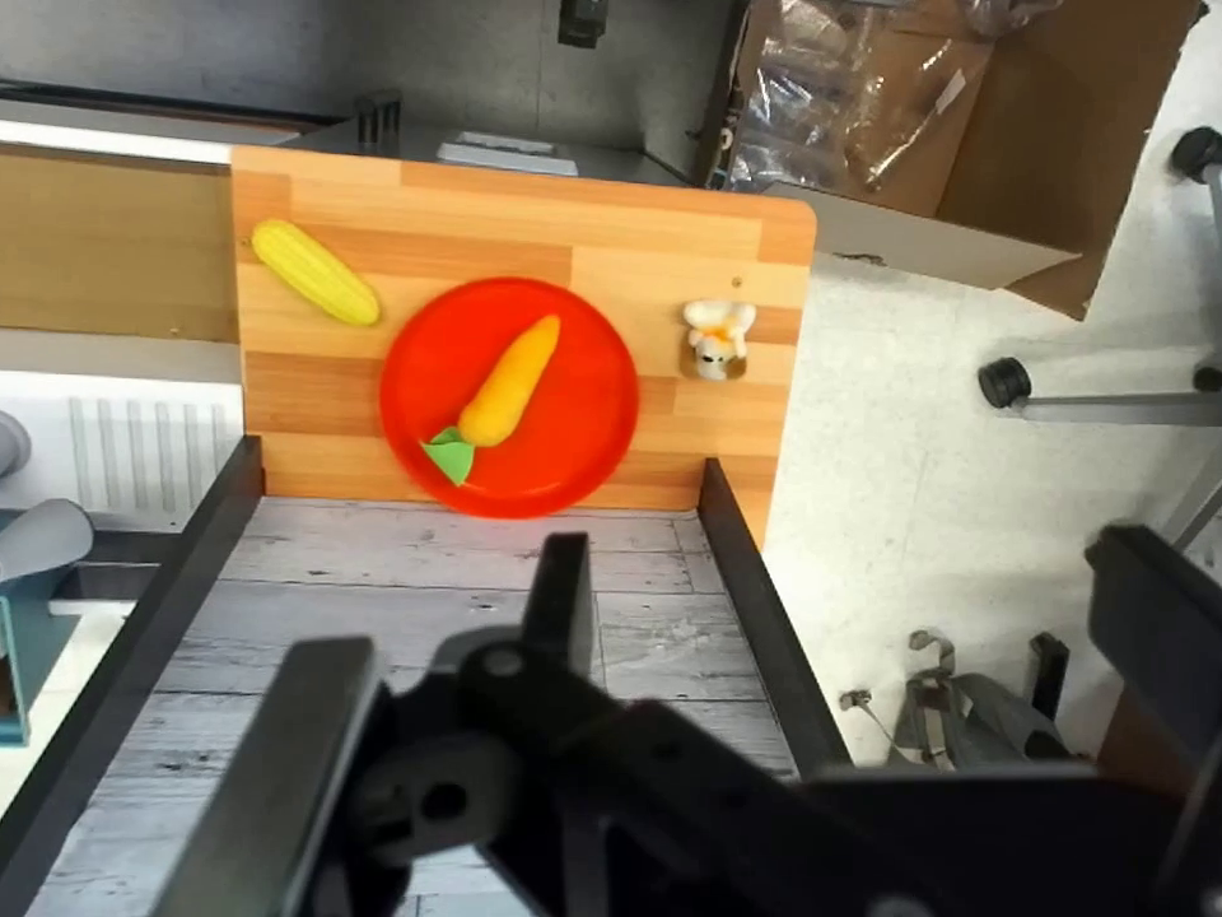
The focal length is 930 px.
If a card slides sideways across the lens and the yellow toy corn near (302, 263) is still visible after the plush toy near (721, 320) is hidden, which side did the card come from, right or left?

right

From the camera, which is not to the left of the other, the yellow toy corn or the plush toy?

the plush toy

